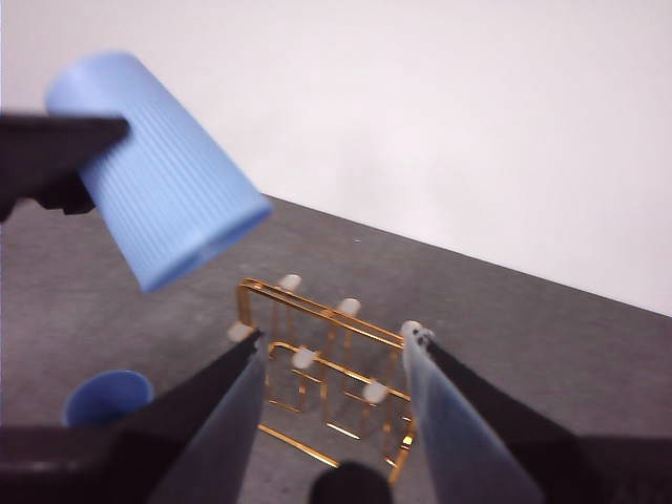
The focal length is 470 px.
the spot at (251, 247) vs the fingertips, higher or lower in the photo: higher
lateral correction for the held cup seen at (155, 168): left
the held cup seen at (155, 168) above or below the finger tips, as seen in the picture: above
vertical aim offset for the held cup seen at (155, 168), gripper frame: up 3 centimetres
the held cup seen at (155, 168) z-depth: 22 centimetres
